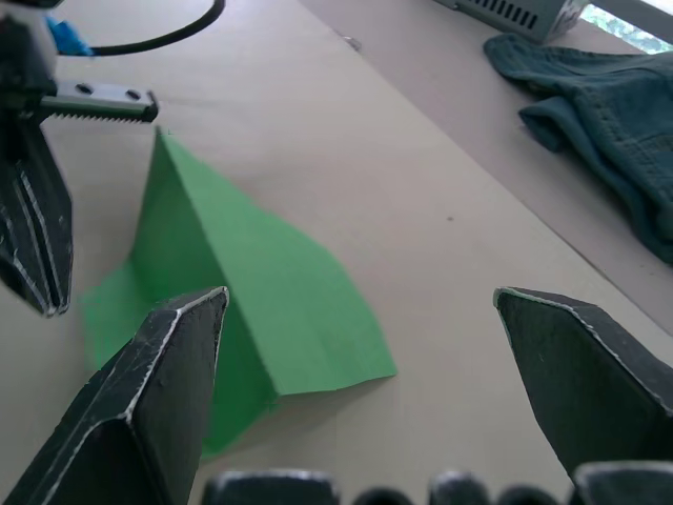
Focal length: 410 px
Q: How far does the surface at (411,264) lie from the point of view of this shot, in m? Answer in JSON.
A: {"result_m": 0.223}
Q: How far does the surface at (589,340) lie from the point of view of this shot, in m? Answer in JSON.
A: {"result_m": 0.069}
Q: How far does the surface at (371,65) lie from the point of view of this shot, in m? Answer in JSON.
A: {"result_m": 0.375}
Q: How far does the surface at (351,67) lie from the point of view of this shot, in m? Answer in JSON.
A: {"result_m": 0.364}
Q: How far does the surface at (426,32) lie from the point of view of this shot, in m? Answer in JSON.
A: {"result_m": 0.461}
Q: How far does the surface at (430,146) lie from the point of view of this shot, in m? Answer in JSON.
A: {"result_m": 0.307}
